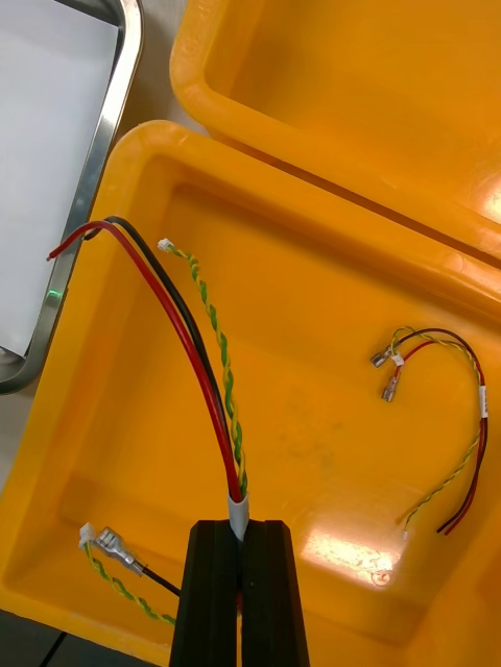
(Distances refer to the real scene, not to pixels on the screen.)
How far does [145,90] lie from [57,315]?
0.147m

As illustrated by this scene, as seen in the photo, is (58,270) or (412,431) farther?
(412,431)

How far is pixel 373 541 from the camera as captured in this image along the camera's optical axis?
1.019 ft

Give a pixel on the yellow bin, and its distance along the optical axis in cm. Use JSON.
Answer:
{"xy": [335, 293], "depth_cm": 26.8}

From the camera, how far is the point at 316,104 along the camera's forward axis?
0.243m

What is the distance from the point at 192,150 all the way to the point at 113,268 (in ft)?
0.226

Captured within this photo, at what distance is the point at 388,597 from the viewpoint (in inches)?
12.70

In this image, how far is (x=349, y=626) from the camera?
330mm

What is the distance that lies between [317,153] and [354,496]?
0.237 meters

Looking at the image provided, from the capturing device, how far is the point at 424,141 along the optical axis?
0.806ft

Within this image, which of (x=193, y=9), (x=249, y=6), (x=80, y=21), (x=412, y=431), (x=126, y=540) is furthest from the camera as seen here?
(x=126, y=540)

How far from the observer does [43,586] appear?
0.264 m

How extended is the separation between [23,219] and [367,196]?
0.688ft

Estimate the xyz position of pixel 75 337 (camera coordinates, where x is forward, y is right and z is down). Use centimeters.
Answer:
(21.2, -8.5, 0.2)

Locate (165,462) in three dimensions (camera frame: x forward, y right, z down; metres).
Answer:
(0.301, -0.056, 0.095)

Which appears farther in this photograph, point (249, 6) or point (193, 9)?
point (249, 6)

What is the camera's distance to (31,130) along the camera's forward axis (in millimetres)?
248

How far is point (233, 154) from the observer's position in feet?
0.624
